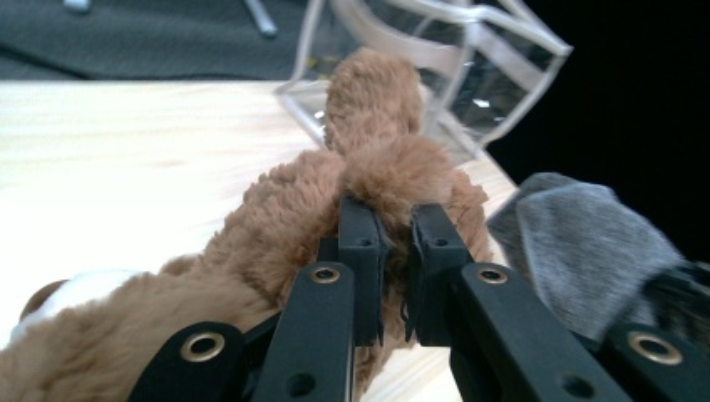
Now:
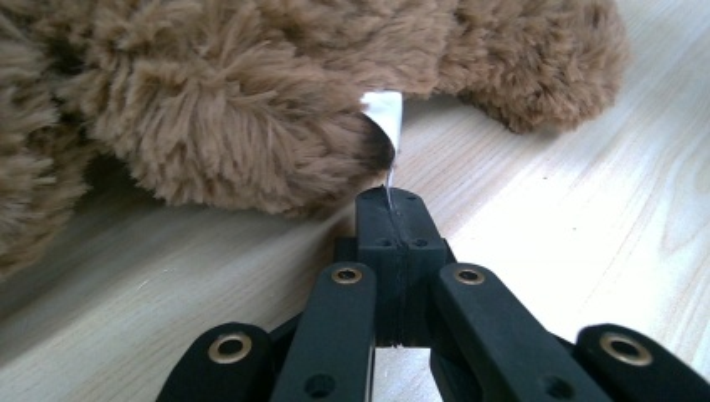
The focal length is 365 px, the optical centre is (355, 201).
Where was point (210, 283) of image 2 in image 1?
out of view
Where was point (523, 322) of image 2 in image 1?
on the gripper
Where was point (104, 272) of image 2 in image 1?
out of view
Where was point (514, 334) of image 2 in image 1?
on the gripper
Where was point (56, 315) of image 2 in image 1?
out of view
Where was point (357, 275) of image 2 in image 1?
on the gripper
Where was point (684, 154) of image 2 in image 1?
out of view
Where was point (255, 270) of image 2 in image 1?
out of view
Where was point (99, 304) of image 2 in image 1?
out of view
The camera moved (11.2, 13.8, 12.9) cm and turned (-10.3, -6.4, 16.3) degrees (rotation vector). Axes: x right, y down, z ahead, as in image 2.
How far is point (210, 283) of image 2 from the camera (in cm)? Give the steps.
Same point in image 1: out of view, so can't triangulate
Estimated depth: about 11.6 cm
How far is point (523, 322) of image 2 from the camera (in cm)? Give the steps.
Same point in image 1: it moves with the camera, so can't triangulate
Estimated depth: about 6.0 cm
